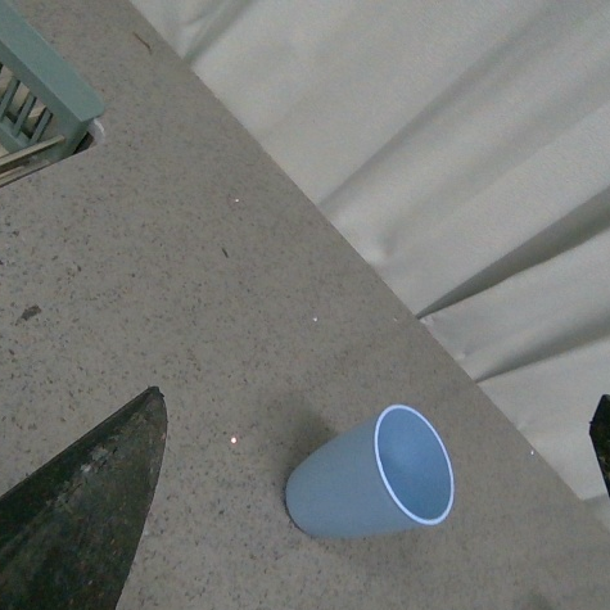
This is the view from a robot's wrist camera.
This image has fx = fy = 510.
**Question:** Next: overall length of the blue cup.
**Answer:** roughly 11.9 cm

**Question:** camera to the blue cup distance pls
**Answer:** roughly 30.8 cm

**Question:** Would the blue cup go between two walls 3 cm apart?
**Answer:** no

